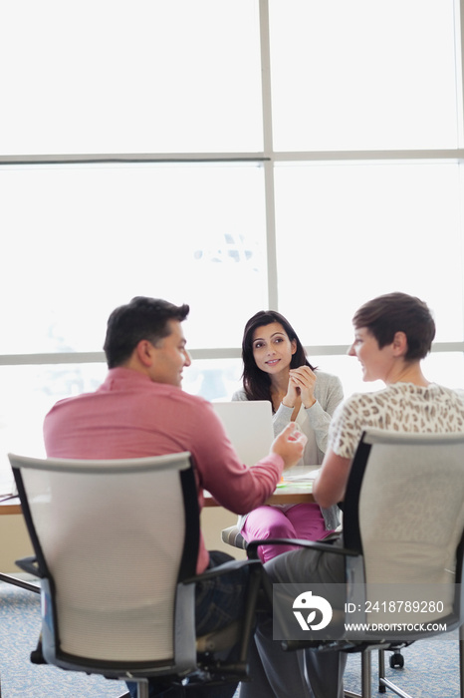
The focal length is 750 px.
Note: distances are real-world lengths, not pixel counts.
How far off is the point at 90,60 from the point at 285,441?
3084 millimetres

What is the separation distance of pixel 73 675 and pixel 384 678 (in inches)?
45.8

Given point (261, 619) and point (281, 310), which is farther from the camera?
point (281, 310)

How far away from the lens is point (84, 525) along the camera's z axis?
60.0 inches

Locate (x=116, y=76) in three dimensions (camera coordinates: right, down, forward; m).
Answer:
(-0.66, -1.56, 4.28)

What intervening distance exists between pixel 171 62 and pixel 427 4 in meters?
1.57

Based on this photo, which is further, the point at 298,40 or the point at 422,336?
the point at 298,40

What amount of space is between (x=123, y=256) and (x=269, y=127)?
3.64 feet

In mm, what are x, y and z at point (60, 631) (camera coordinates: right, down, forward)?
(-373, 614, 1624)

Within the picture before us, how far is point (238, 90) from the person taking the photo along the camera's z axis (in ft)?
14.2

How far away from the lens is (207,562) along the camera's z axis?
65.5 inches

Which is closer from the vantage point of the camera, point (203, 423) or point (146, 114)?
point (203, 423)

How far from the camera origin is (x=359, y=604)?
1.73m

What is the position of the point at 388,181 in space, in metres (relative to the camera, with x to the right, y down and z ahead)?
(0.93, -0.99, 4.41)

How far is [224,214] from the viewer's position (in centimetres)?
432

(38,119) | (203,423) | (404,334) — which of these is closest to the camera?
(203,423)

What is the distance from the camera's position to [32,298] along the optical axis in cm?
426

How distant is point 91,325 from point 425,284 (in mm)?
1976

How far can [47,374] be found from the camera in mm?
4266

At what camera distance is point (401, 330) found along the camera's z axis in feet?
6.35

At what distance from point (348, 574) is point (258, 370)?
158 centimetres

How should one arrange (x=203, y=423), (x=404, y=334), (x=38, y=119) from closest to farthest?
(x=203, y=423), (x=404, y=334), (x=38, y=119)

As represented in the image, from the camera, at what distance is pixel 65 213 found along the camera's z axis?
4.27 m
